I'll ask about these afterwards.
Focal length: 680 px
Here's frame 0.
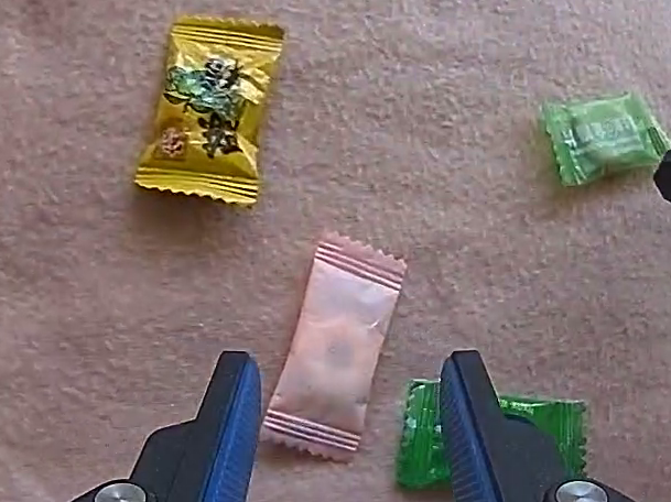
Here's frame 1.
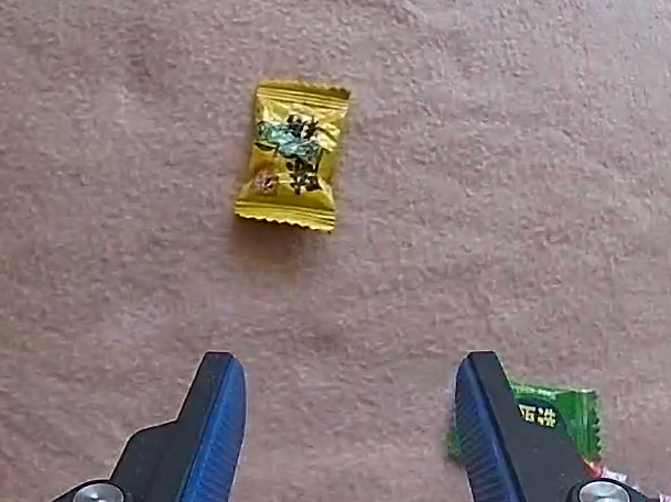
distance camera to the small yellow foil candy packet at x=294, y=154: 19.2 cm.
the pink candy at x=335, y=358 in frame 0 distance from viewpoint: 14.8 cm.
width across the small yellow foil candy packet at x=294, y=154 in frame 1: 2.6 cm.
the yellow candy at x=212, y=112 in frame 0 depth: 14.9 cm.
